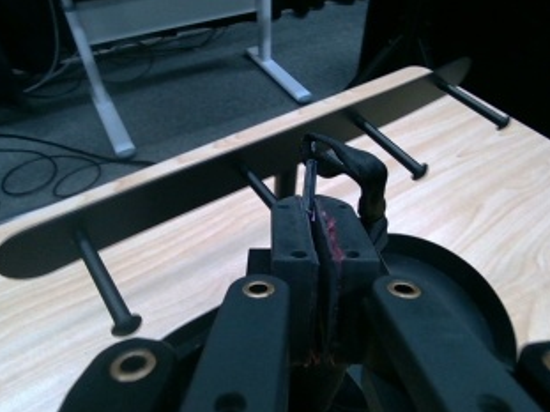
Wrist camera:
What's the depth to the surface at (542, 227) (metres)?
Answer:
It's about 0.378m away.
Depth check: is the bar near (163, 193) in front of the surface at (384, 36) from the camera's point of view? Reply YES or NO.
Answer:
YES.
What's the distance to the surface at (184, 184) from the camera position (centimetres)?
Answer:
I'd say 14.4cm.
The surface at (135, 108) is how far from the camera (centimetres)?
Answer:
Roughly 148.6cm from the viewpoint.
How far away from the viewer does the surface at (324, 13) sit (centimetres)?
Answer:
Somewhere near 208.4cm.
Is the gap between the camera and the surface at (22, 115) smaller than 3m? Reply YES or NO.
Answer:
YES.
